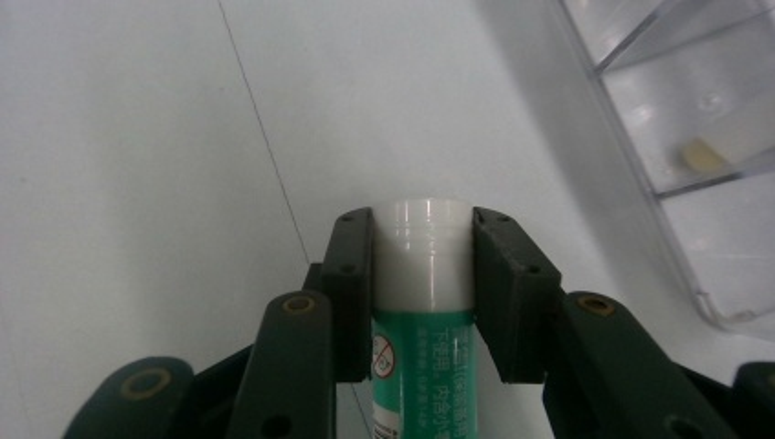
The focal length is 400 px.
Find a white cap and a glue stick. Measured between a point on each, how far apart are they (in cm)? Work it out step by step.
White cap: at (423, 240), depth ~ 7.7 cm
Glue stick: at (423, 377), depth ~ 7.3 cm
Difference across the image ~ 2.5 cm
Depth difference = 7.7 - 7.3 = 0.4 cm
Distance = sqrt(difference across the image**2 + depth difference**2) = sqrt(2.5**2 + 0.4**2) = 2.5 cm
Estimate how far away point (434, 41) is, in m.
0.13
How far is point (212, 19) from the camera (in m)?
0.13
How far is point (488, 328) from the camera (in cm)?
7.7
